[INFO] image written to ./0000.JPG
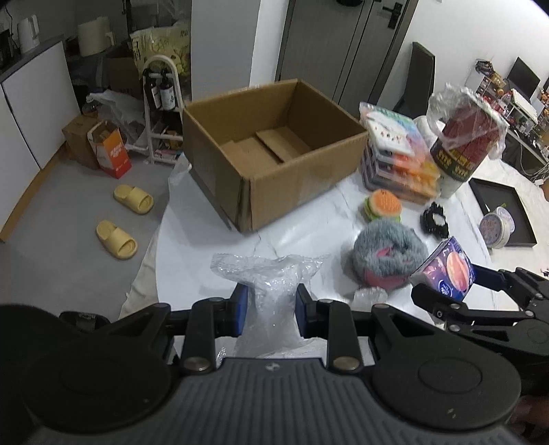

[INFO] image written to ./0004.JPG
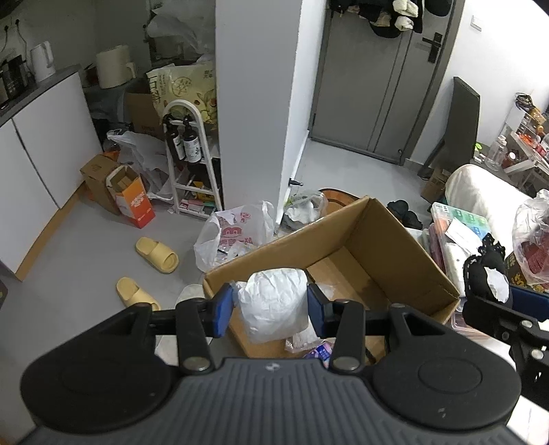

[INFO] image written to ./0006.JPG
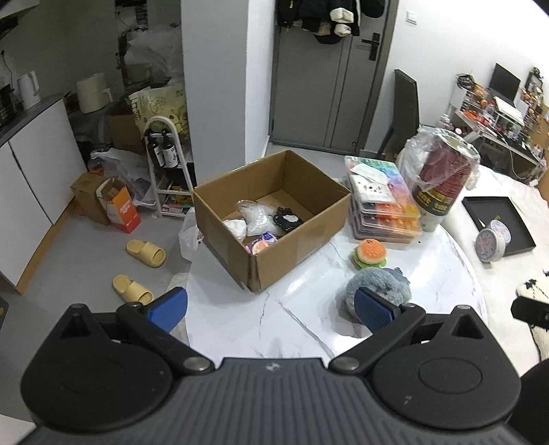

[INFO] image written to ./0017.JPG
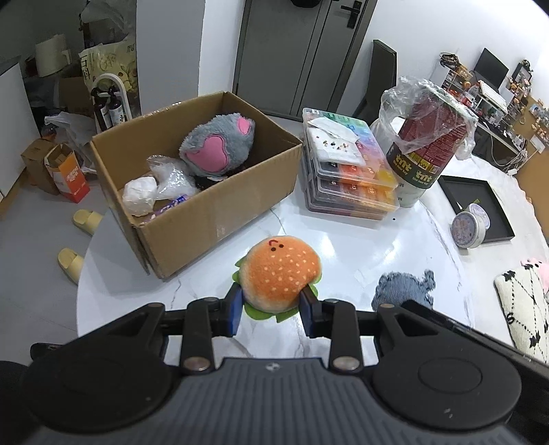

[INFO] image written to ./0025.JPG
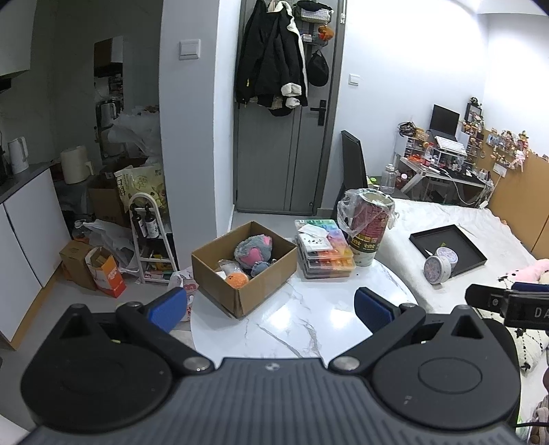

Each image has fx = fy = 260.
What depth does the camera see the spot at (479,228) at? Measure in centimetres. 141.6
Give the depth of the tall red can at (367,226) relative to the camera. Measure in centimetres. 62.6
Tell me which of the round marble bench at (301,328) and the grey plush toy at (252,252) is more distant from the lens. grey plush toy
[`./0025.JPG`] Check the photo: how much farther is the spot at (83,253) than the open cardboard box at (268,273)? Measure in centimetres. 68.5
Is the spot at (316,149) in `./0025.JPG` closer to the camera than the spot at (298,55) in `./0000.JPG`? No.
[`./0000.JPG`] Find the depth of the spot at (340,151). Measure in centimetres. 28.9
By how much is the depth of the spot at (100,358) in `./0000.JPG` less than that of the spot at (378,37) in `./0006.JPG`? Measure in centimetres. 117.6
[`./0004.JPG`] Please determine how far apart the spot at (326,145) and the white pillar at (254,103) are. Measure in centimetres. 111.9
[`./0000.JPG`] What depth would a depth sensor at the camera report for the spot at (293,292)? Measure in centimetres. 14.3
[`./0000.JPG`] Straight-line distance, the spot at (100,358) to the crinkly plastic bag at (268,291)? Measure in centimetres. 9.7
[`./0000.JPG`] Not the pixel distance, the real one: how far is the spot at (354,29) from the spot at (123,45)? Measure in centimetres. 148.5
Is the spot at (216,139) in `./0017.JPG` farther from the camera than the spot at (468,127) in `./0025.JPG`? No.
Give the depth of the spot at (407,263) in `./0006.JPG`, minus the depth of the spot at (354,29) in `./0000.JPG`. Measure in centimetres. -79.9
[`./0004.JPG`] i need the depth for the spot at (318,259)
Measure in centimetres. 31.3
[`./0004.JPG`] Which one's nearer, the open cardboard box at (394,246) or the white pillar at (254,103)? open cardboard box
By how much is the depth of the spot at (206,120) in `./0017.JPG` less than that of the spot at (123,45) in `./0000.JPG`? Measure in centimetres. 75.0
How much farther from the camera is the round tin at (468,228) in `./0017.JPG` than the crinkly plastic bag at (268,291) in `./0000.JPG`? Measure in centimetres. 56.5
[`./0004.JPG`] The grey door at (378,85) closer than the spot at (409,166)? Yes.
